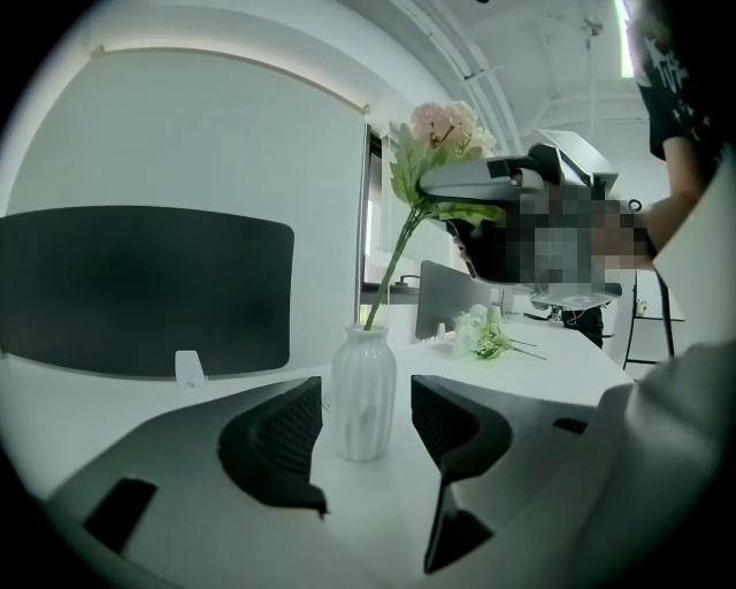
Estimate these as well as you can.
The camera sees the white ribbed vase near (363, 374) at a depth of 12.8 cm.
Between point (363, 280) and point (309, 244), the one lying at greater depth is point (363, 280).
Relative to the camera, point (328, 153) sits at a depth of 47.2 cm.
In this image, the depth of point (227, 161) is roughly 29.4 cm.
